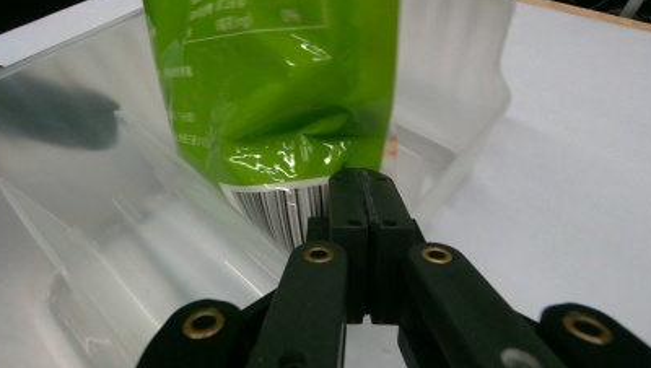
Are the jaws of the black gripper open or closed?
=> closed together
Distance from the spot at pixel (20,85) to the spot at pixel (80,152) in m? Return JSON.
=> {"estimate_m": 0.035}
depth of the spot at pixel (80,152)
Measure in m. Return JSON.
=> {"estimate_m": 0.158}
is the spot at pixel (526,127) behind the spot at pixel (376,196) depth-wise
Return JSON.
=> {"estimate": true}
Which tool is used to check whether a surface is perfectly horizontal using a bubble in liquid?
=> a spirit level
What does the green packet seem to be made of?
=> It seems to be made of shiny, flexible plastic film.
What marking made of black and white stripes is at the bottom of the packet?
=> a barcode
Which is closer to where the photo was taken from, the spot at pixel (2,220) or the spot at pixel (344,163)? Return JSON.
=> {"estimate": "spot at pixel (344,163)"}
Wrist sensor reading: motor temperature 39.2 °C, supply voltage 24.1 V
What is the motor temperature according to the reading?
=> 39.2 °C
